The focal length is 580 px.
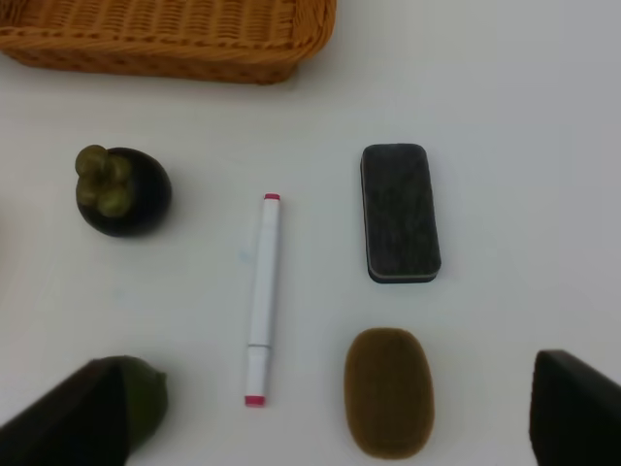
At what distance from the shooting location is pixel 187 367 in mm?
386

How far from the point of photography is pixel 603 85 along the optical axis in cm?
49.7

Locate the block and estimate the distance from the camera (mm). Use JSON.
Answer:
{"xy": [398, 211], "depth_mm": 422}

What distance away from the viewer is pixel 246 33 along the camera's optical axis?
1.621ft

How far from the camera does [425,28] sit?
52.2cm

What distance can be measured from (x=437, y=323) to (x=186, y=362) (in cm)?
17.1

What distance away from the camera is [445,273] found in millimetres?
419

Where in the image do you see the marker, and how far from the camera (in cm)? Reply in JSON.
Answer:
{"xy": [260, 296], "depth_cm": 40.1}

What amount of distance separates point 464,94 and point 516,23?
0.098 metres

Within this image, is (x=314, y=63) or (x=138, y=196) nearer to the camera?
(x=138, y=196)

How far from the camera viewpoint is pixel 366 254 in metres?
0.416

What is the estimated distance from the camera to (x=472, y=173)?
1.497ft

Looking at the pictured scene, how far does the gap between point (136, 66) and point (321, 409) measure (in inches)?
11.77

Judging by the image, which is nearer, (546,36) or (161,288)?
(161,288)

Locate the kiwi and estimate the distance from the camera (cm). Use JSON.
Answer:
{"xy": [388, 391], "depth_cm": 34.3}

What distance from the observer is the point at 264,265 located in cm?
41.2

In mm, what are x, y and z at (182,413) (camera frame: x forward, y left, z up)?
(375, 82, -112)

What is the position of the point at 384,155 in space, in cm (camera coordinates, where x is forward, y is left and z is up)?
(44.3, -5.6, 6.2)

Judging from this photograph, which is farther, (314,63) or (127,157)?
(314,63)

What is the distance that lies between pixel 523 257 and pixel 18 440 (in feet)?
1.284
